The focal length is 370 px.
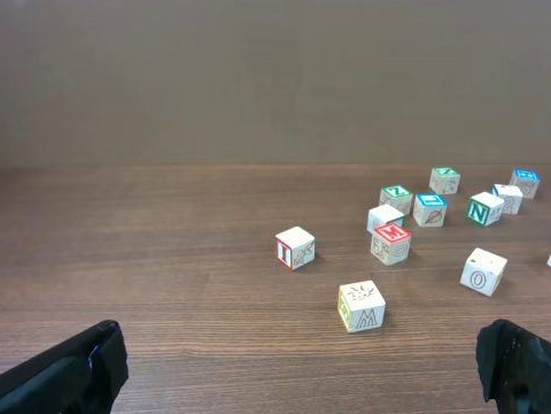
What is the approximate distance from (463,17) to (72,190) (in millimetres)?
614

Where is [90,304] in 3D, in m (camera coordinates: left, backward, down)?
(0.171, -0.360, 0.090)

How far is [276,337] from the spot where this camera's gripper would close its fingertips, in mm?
229

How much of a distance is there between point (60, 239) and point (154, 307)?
0.609ft

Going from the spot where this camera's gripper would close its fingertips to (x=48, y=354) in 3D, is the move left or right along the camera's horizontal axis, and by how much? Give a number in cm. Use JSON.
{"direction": "left", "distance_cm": 5.2}

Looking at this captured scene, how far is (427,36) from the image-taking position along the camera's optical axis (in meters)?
0.52

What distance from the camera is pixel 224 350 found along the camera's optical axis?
0.996 feet

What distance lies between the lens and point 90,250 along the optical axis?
1.434ft

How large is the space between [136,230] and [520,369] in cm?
45.0

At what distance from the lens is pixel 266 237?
444 mm

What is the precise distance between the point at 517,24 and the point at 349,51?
24.4cm

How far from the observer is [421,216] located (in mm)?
442

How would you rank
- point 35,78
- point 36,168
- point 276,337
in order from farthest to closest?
point 36,168, point 35,78, point 276,337

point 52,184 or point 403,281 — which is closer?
point 403,281

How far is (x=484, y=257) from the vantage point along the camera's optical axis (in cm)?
34.4

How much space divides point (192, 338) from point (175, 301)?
0.05 m

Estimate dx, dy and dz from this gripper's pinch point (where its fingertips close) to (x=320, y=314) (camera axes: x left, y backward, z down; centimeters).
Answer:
(-3.4, -23.7, 6.2)

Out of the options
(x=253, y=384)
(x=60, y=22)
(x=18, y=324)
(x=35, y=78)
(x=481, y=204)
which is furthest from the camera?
(x=35, y=78)

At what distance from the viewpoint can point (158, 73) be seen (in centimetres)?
56.4

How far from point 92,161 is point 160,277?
1.142ft

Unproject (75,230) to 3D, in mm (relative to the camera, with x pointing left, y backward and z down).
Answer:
(243, -475, 29)

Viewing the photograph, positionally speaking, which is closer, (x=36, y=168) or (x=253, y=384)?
(x=253, y=384)

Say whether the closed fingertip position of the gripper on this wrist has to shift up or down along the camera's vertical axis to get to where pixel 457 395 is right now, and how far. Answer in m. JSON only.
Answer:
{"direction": "down", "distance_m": 0.102}

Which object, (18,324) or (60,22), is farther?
(60,22)

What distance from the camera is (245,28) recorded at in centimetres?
52.7

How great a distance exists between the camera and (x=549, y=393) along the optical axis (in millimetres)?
67

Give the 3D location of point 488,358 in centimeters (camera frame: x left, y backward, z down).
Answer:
(-5.5, -9.1, 3.9)
